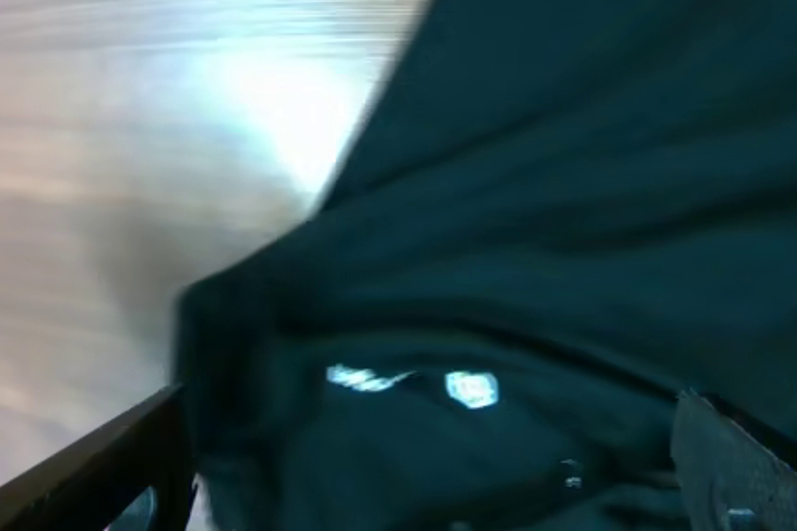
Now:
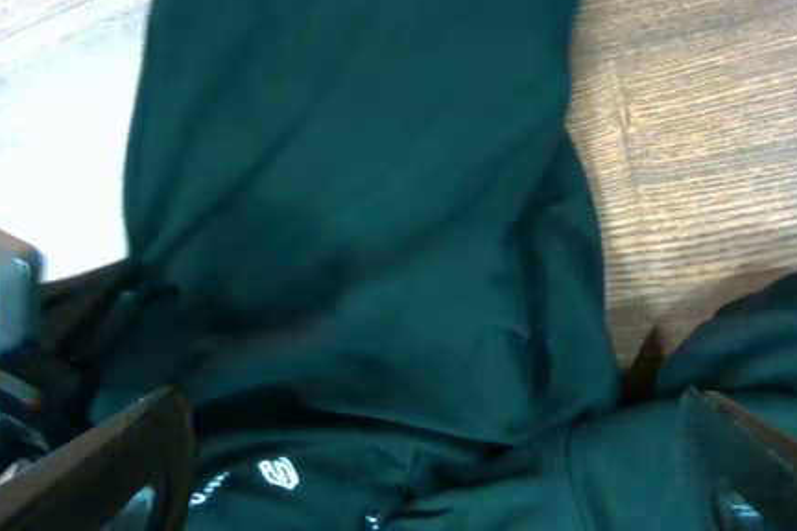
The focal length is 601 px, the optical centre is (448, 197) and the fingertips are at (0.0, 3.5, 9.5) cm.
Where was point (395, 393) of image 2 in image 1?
[652, 348]
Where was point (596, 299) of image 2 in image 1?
out of view
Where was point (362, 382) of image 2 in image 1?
[620, 330]
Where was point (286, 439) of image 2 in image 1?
[503, 360]
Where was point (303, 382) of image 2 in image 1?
[550, 312]
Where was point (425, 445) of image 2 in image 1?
[665, 414]
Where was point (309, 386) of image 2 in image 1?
[554, 317]
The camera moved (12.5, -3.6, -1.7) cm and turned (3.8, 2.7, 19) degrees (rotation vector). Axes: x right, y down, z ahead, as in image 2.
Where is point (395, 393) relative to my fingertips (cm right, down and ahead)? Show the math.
Same point in image 1: (652, 348)
Lens distortion: small
With the camera's turn undone = (652, 348) rotated by (-3.8, -2.7, -19) degrees = (668, 317)
Shift in x = 668 - 395 = 273 px
Pixels from centre = 668 - 448 = 220 px
Depth = (focal length · move right - pixels from centre · move ahead) / shift = (601 · 12.5 - 220 · (-1.7)) / 273 = (7512.5 - (-374)) / 273 = 7886.5 / 273 = 28.9 cm
Right of the camera = (x - centre x) · depth / focal length = (395 - 448) · 28.9 / 601 = -2.5 cm
Down from the camera = (y - centre y) · depth / focal length = (393 - 197) · 28.9 / 601 = 9.4 cm
From the fingertips = (right, down, depth) - fingertips = (-2.5, 9.4, 28.9) - (0.0, 3.5, 9.5) = (-2.5, 5.9, 19.4) cm
Between the fingers? no
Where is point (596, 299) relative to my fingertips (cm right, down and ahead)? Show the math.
Same point in image 1: out of view, so can't triangulate
Depth by eye ≈ 25.8 cm
Right of the camera = (x - centre x) · depth / focal length = (596 - 448) · 25.8 / 601 = 6.4 cm
Down from the camera = (y - centre y) · depth / focal length = (299 - 197) · 25.8 / 601 = 4.4 cm
From the fingertips = (right, down, depth) - fingertips = (6.4, 4.4, 25.8) - (0.0, 3.5, 9.5) = (6.4, 0.9, 16.3) cm
Between the fingers? no
